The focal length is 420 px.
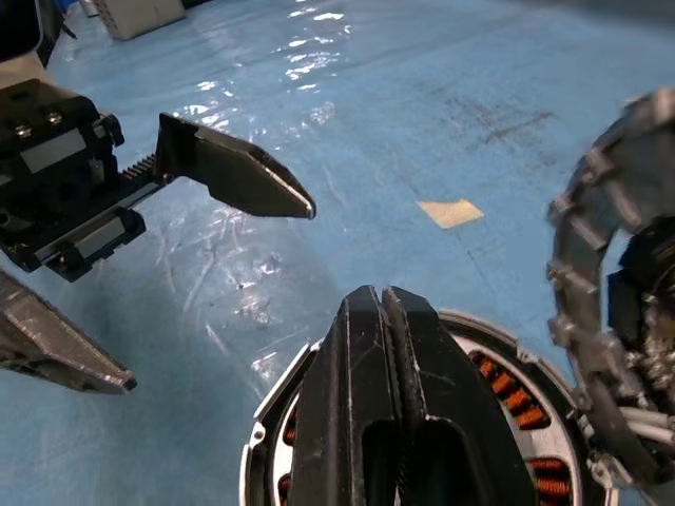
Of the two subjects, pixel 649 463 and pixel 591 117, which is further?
pixel 591 117

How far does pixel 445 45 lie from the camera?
0.398 m

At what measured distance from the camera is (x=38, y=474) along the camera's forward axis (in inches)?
6.45

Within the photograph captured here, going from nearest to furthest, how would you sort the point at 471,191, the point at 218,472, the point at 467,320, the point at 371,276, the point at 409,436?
1. the point at 409,436
2. the point at 467,320
3. the point at 218,472
4. the point at 371,276
5. the point at 471,191

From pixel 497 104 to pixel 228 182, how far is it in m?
0.224

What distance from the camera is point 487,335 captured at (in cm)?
12.9

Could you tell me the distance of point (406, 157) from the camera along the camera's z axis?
0.269 metres

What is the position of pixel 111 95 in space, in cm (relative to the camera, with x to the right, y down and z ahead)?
(-27.2, -19.7, 50.1)

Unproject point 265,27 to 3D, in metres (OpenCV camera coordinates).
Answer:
(-0.099, -0.328, 0.591)

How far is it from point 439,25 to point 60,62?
1.979 ft

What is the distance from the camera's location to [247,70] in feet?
1.541

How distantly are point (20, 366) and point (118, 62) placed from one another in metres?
0.643

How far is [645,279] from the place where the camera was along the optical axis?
0.092m

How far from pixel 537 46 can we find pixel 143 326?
37.8 centimetres

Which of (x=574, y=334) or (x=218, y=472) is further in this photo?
(x=218, y=472)

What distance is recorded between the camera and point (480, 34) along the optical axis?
0.404 meters

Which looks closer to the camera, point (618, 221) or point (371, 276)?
point (618, 221)

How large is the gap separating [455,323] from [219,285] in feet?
0.423

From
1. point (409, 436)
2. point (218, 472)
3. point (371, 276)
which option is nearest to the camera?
point (409, 436)

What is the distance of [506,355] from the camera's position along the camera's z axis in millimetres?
131

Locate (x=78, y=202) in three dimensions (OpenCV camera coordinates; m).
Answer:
(-0.093, -0.020, 0.150)

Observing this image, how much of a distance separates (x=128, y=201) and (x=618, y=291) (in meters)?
0.165

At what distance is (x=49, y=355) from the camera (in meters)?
0.095
